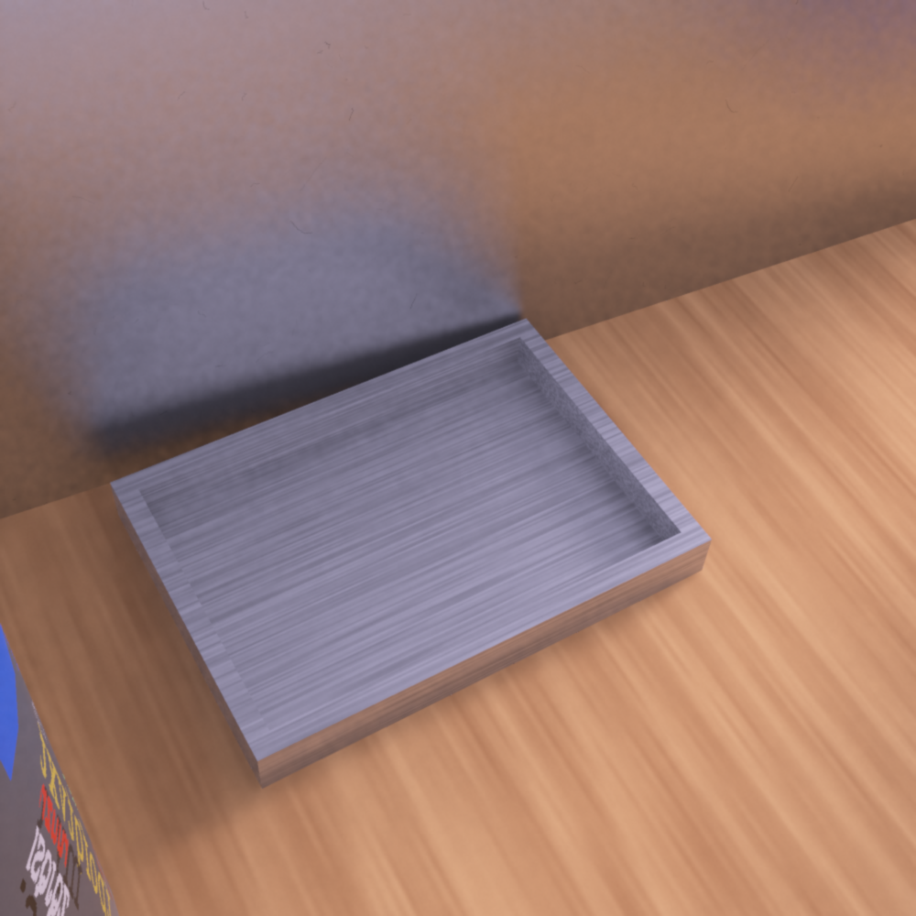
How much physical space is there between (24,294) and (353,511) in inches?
3.17

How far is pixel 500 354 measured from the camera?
308mm

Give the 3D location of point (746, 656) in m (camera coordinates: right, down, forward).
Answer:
(0.058, 0.040, 0.270)

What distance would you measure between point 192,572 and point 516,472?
72 mm

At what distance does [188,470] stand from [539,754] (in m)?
0.092

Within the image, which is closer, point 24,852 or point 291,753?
point 24,852

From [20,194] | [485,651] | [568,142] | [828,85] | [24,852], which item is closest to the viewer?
[24,852]

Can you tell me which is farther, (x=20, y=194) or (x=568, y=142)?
(x=568, y=142)

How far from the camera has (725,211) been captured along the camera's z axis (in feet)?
1.040

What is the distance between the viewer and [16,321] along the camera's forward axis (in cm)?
24.7

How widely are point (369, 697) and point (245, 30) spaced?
0.119 meters

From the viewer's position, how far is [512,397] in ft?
1.005

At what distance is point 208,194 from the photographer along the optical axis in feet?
0.804

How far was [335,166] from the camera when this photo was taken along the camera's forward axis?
0.832 feet

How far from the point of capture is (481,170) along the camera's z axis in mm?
272

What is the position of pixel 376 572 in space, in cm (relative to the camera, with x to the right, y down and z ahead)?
(-1.6, 2.3, 27.5)

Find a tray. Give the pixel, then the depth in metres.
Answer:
(401, 542), 0.280 metres

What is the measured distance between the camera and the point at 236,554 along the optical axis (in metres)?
0.276
